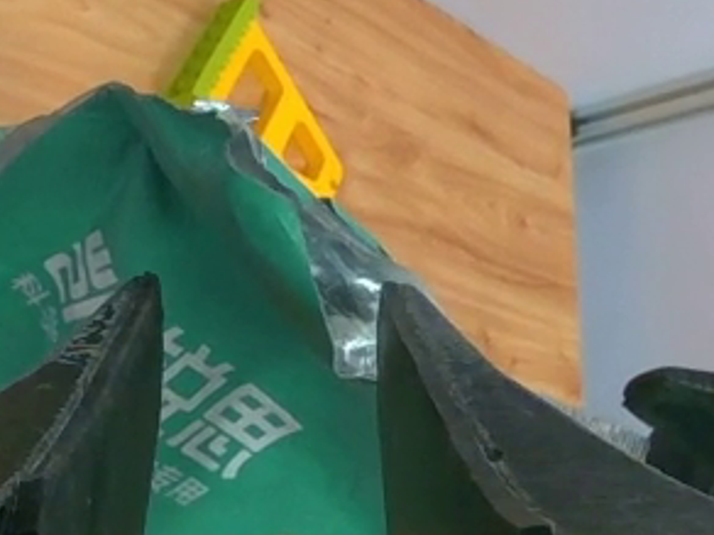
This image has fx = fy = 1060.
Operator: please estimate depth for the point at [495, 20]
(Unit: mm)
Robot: 880 millimeters
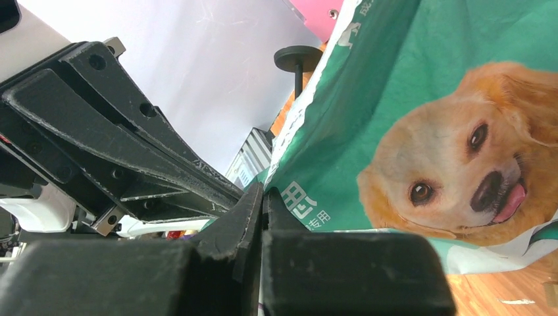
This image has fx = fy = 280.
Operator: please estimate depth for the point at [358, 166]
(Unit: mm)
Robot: 145 millimeters
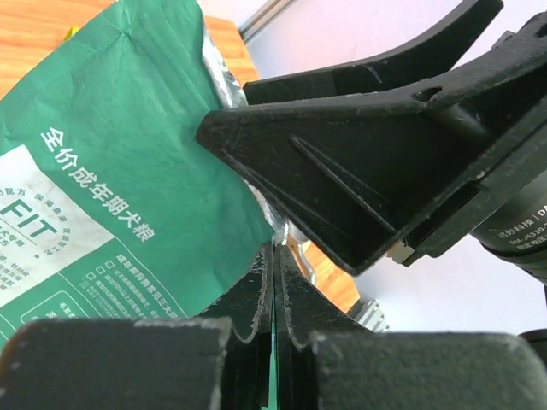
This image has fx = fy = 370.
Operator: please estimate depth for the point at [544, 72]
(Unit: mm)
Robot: 98 millimeters
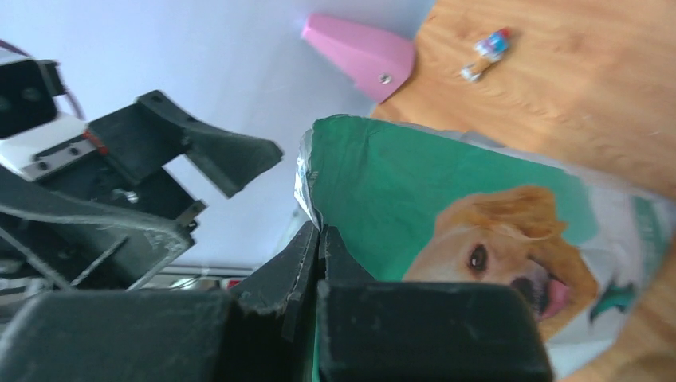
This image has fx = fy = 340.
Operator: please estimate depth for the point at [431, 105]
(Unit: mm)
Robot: 585 millimeters
